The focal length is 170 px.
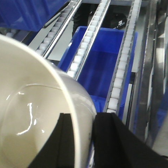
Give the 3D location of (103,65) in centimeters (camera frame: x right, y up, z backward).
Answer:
(10.9, 10.5, -96.4)

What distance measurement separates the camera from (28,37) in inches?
24.89

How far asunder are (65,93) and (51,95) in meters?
0.079

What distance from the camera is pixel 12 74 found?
5.97 inches

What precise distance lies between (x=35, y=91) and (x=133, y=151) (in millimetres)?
117

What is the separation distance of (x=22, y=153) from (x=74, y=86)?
0.323ft

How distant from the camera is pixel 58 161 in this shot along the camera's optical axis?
70 mm

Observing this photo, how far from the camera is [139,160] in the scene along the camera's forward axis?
0.066m

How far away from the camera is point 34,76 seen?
0.502ft

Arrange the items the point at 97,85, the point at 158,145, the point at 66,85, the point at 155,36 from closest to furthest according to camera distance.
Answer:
the point at 66,85 < the point at 158,145 < the point at 155,36 < the point at 97,85

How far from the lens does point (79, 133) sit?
0.268 ft

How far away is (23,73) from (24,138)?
61 millimetres

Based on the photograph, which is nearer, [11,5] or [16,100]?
[16,100]

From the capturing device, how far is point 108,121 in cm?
10.4

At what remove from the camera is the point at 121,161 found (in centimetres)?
7.6

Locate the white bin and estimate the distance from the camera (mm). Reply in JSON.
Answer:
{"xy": [17, 105], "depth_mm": 169}

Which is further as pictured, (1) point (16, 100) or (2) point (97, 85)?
(2) point (97, 85)

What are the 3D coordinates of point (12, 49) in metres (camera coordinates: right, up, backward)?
(-0.046, 0.022, -0.112)
